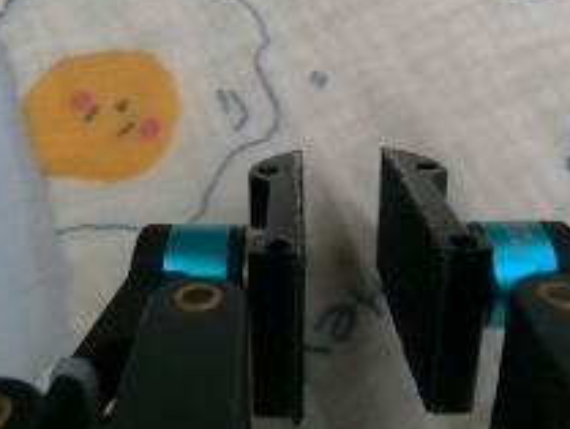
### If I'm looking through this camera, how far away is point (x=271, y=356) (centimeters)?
7.6 cm, roughly.

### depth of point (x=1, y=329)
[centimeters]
The camera is 11.3 cm from point (x=1, y=329).

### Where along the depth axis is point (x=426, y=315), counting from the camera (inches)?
I'd estimate 3.0 in.

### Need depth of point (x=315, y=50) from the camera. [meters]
0.131 m from the camera.

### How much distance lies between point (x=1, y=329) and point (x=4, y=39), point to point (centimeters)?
About 7.2 cm, straight-line.

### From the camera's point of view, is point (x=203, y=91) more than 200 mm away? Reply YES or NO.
NO

